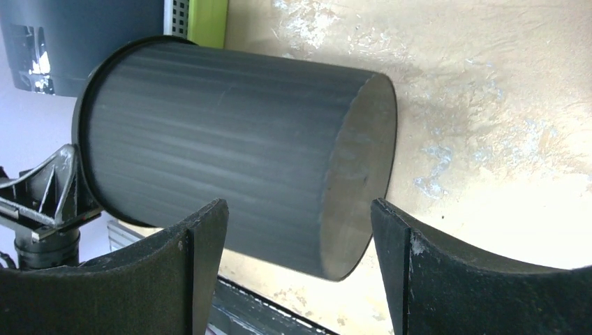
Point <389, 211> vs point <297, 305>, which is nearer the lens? point <389, 211>
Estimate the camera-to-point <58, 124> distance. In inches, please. ~27.2 inches
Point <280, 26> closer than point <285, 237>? no
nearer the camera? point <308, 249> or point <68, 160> point <308, 249>
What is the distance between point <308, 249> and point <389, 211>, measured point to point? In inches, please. ~4.5 inches
